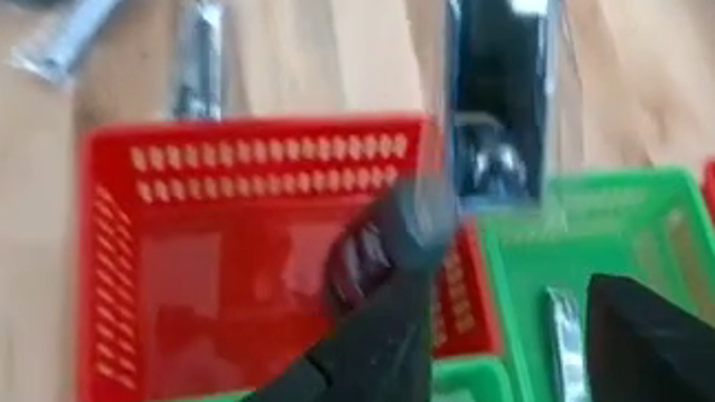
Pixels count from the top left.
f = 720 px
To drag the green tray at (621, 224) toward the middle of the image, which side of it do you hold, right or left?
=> left
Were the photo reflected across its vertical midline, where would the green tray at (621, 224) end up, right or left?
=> left
